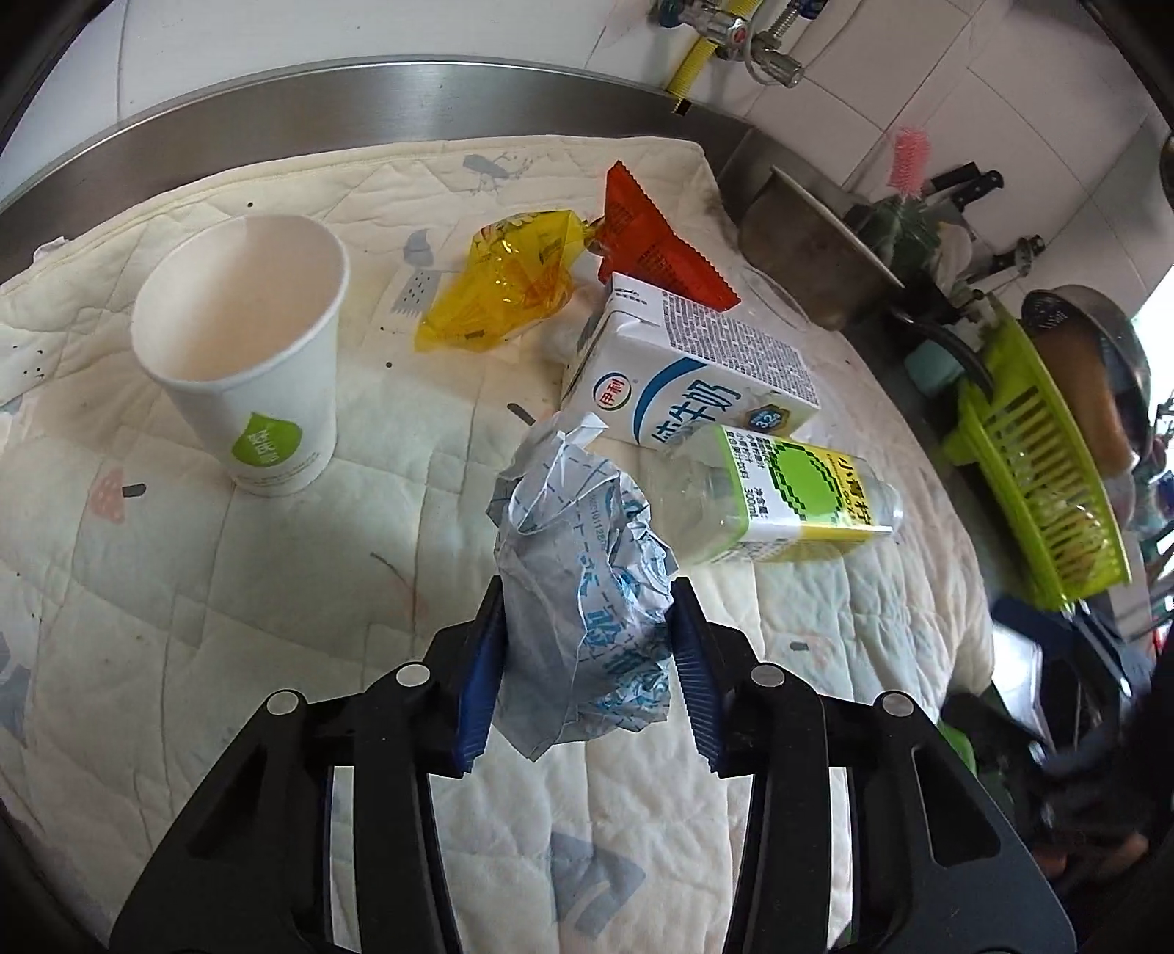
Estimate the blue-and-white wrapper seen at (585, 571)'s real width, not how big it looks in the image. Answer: about 39 millimetres
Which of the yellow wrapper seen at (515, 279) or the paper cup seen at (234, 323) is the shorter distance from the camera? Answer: the paper cup
